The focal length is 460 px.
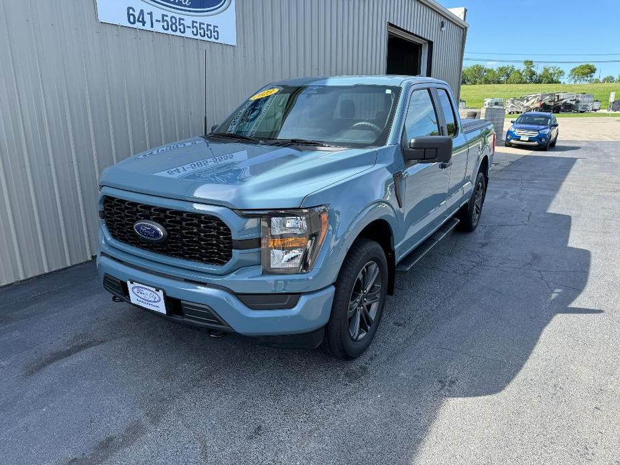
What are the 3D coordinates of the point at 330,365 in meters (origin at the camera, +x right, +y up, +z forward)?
(0.14, -0.92, 3.18)

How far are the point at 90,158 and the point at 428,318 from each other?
3943 millimetres

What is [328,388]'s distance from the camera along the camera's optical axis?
2934 millimetres

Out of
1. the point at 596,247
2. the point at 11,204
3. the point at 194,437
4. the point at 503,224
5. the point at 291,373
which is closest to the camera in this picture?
the point at 194,437

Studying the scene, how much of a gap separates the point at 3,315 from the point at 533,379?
4233 millimetres

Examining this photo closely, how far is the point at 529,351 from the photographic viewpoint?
338 centimetres

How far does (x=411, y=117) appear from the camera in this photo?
3891mm

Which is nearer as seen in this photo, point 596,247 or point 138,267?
point 138,267

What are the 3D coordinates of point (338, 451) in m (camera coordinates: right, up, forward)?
(0.15, -1.15, 2.40)

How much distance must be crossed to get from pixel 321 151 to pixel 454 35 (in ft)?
49.8

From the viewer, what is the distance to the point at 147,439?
8.13 ft

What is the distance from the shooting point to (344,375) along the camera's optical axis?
3.07 metres

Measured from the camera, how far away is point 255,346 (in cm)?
339

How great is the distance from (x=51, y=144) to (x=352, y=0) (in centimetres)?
707

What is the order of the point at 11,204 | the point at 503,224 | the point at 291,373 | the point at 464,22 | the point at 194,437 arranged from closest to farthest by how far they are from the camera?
the point at 194,437 < the point at 291,373 < the point at 11,204 < the point at 503,224 < the point at 464,22

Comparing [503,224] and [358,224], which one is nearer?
[358,224]

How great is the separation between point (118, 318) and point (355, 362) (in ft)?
6.66

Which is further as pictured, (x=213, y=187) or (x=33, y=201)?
(x=33, y=201)

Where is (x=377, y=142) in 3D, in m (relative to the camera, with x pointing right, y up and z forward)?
(0.51, 0.69, 3.50)

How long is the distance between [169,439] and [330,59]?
8107 mm

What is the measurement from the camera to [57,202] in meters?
4.86

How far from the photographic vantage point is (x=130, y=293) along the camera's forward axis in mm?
2914

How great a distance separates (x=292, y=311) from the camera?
2574mm
